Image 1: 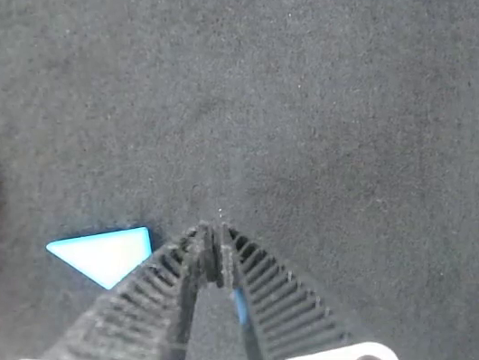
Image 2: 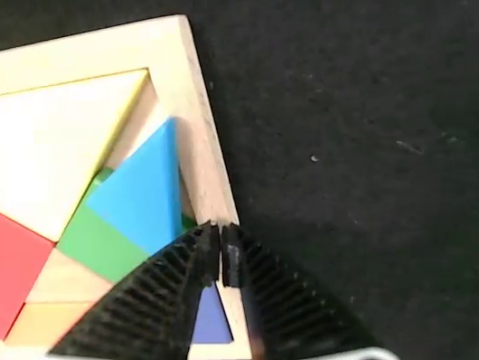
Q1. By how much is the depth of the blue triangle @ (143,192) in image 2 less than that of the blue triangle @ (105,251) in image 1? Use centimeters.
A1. 2.8 cm.

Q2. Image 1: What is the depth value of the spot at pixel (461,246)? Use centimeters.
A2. Around 17.1 cm.

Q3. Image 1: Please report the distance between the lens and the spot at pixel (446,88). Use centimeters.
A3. Around 17.0 cm.

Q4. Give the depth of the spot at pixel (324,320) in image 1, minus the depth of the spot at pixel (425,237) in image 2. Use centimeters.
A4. -4.8 cm.

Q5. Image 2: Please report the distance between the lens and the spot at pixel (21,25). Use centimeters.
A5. Around 11.0 cm.

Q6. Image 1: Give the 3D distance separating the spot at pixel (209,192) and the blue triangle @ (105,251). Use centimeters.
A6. Around 4.4 cm.

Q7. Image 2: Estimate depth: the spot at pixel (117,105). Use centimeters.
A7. Around 11.7 cm.

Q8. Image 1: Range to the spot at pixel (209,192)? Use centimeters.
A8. Around 16.1 cm.

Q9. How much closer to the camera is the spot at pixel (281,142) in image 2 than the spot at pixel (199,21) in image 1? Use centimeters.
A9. 3.9 cm.

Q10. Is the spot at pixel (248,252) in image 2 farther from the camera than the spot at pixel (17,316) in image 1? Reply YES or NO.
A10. NO.

